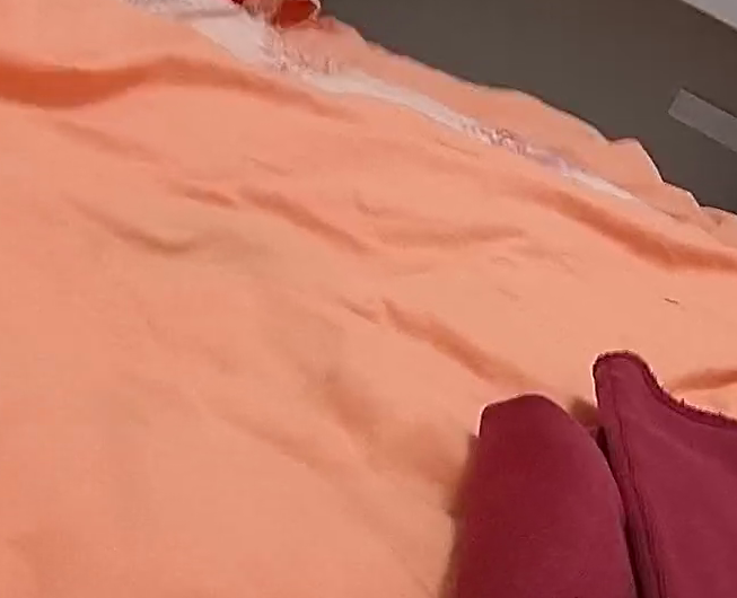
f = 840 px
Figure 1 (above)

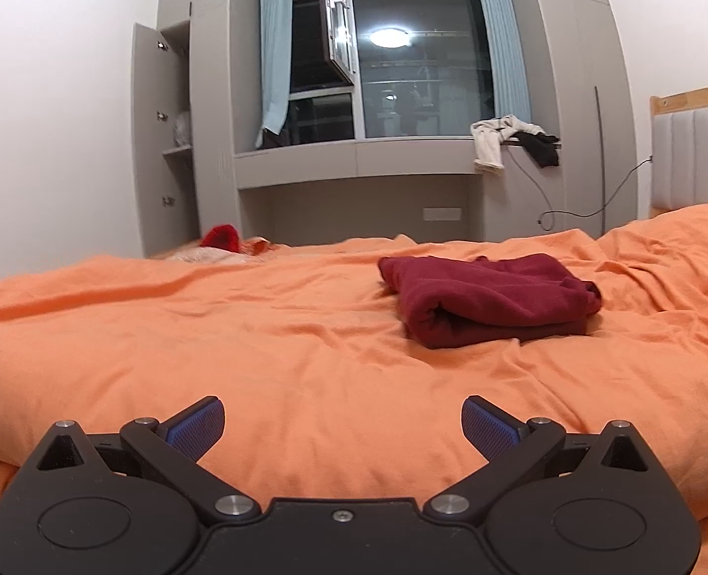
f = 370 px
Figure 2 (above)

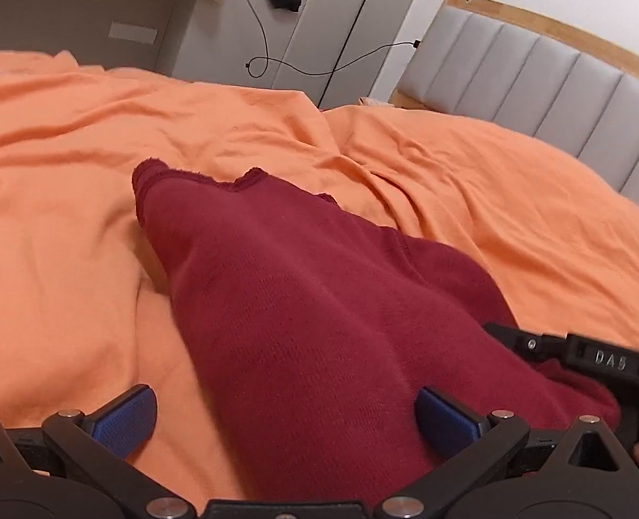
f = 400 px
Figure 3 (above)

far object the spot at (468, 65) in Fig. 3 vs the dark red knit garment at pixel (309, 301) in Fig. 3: the spot at (468, 65) in Fig. 3
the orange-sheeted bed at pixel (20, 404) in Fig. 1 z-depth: 7in
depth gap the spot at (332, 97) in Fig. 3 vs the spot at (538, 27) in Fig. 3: 33in
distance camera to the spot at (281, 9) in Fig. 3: 59in
